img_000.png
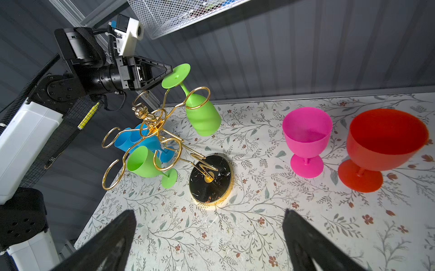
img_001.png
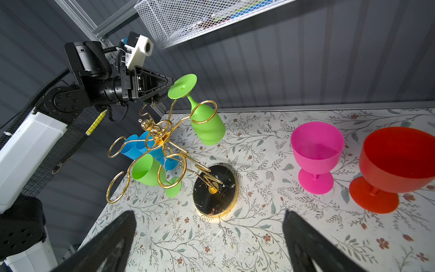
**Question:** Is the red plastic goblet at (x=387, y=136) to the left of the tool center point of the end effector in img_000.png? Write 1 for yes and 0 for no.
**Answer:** 0

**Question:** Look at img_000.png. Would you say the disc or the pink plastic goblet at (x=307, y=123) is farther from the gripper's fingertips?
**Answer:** disc

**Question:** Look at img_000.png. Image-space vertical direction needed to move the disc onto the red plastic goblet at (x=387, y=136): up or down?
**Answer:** up

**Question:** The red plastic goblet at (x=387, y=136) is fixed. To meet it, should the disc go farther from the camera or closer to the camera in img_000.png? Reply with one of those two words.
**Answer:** closer

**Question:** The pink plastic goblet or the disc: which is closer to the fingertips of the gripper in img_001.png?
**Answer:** pink plastic goblet

